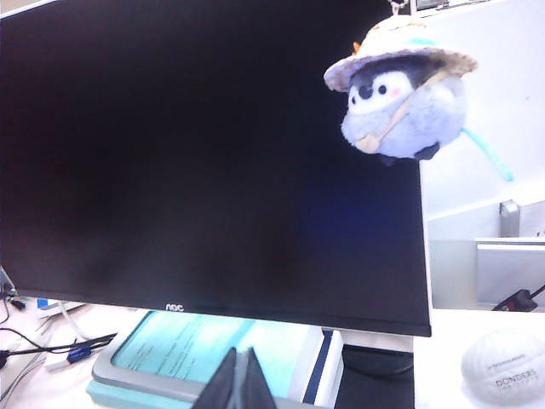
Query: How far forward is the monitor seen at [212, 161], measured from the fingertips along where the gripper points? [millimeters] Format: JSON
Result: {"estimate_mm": 219}
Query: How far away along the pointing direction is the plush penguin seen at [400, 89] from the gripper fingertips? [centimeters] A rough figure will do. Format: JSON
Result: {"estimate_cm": 12}
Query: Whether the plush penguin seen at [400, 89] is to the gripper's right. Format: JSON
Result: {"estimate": true}
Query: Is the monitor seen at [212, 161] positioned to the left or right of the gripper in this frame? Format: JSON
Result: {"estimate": "left"}
